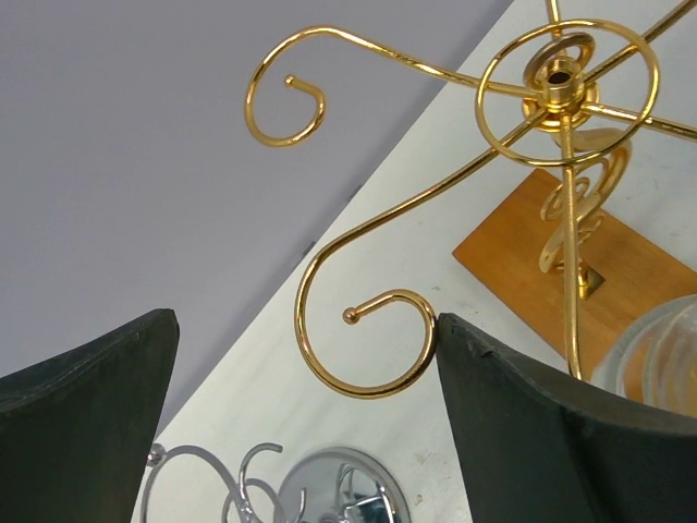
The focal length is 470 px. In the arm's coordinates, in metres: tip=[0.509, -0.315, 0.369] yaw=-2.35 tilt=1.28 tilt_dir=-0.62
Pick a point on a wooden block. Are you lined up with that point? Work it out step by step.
Wooden block: at (648, 278)
Going straight down, the gripper lands at: (495, 400)
Error right in the picture ~ 0.137 m
Error up in the picture ~ 0.092 m
Picture right, in the arm's axes = (cos(yaw), sin(yaw)) = (cos(-2.35), sin(-2.35)) = (-0.703, -0.711)
Picture up, in the arm's axes = (-sin(yaw), cos(yaw)) = (0.711, -0.703)
Move = error right * picture right + error up * picture up = 0.137 * (-0.703, -0.711) + 0.092 * (0.711, -0.703) = (-0.031, -0.162) m
New position = tip + move = (0.509, -0.315) + (-0.031, -0.162) = (0.478, -0.477) m
Distance to move = sqrt((-0.031)**2 + (-0.162)**2) = 0.165 m
Lined up (within 0.02 m)? 0.165 >= 0.02, so no
